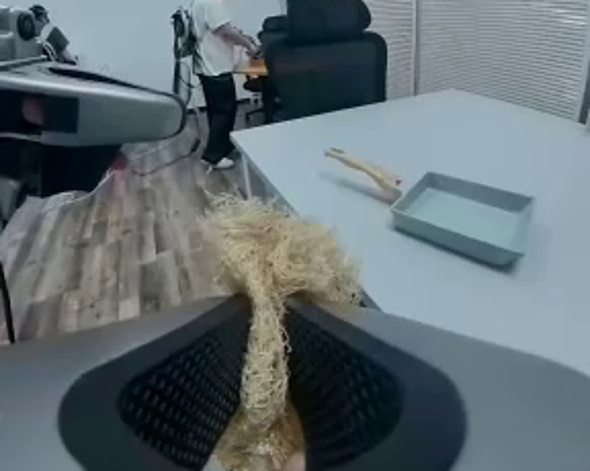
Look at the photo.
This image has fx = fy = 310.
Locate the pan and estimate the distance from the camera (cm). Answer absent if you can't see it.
(x=464, y=211), 46 cm
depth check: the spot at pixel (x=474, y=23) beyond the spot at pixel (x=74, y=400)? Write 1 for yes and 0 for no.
1
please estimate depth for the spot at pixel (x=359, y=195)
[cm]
Approximately 53 cm.
